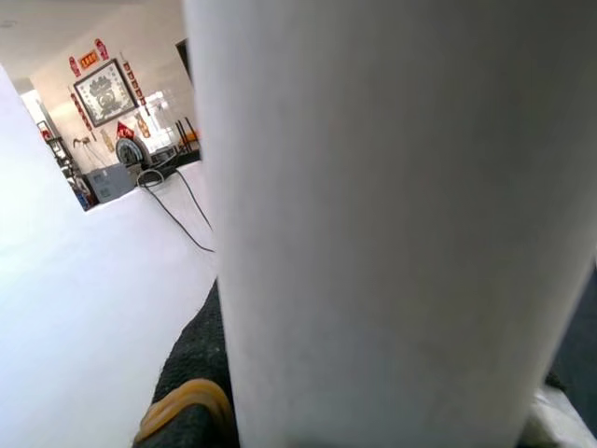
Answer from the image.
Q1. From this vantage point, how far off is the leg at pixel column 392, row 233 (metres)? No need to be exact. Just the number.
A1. 0.05

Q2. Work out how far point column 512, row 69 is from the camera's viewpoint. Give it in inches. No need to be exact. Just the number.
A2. 2

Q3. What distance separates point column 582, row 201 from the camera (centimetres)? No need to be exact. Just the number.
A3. 5

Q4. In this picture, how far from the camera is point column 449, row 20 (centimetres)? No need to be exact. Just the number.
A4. 4

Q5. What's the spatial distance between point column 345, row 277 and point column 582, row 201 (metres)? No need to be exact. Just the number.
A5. 0.03

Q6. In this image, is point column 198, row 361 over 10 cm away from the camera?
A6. no

